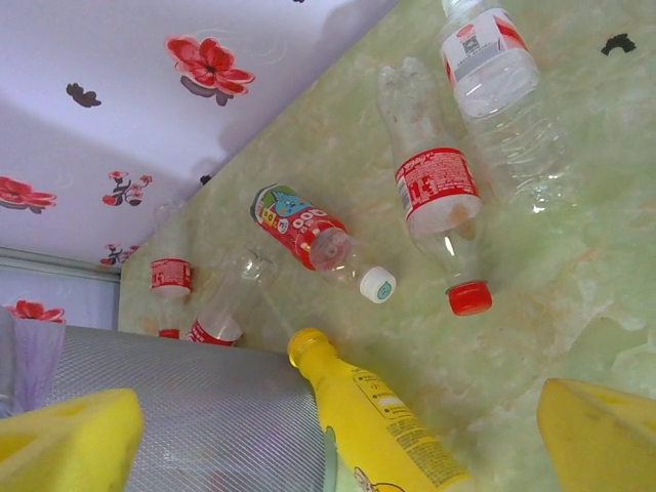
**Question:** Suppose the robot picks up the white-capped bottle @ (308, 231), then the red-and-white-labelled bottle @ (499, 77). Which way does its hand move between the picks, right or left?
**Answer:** right

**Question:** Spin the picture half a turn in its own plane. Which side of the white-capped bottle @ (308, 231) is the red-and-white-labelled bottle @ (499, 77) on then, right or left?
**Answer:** left

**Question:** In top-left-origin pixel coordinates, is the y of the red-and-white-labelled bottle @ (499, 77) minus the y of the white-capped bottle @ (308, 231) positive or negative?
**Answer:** negative

